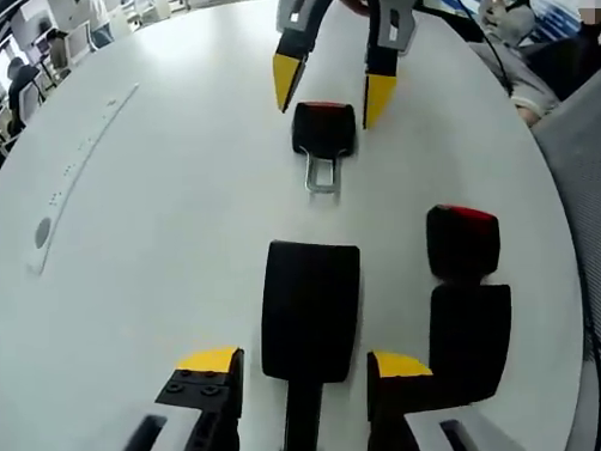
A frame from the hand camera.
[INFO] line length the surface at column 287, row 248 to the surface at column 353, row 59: 278mm
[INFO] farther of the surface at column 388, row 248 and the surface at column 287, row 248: the surface at column 388, row 248
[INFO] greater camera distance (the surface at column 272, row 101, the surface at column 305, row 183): the surface at column 272, row 101
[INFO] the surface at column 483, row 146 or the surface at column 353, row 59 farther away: the surface at column 353, row 59
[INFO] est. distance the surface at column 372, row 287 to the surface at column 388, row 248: 30mm
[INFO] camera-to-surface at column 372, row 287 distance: 154mm
